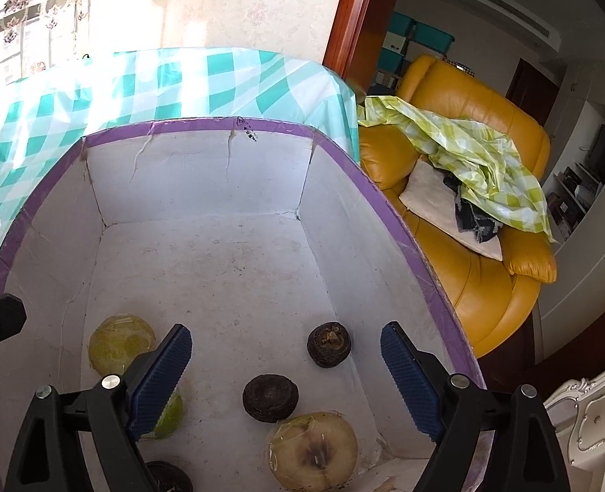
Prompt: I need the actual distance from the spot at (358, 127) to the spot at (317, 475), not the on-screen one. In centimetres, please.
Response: roughly 90.0 centimetres

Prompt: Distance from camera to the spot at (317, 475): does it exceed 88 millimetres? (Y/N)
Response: Y

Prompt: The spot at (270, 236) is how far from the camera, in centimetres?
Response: I'd estimate 29.4 centimetres.

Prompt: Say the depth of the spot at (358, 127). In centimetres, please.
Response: Its depth is about 81.8 centimetres.

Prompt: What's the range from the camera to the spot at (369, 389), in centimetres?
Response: It's about 19.3 centimetres away.

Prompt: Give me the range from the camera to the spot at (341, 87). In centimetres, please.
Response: Maybe 28.7 centimetres.

